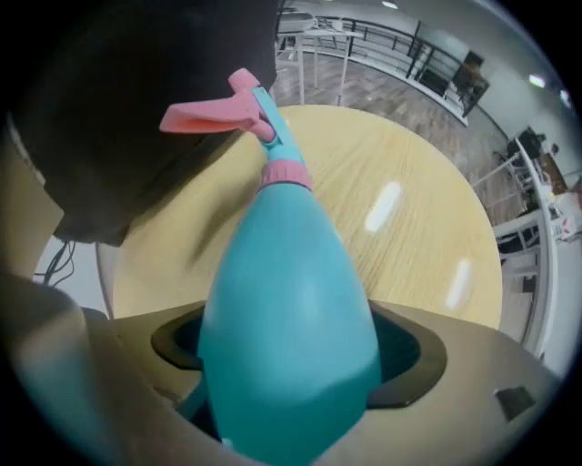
Question: Locate the round yellow wooden table with one point.
Answer: (x=409, y=210)

Question: Can you tell how far the spot at (x=196, y=292) is from the camera? Round it.
Answer: 0.13 m

Question: Roughly how far is the spot at (x=364, y=127) from the spot at (x=225, y=179) in the actual scene? Round it.
Answer: 0.21 m

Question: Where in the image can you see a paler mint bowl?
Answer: I don't see any paler mint bowl in this image.

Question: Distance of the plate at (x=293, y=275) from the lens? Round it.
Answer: I can't tell, because I don't see any plate.

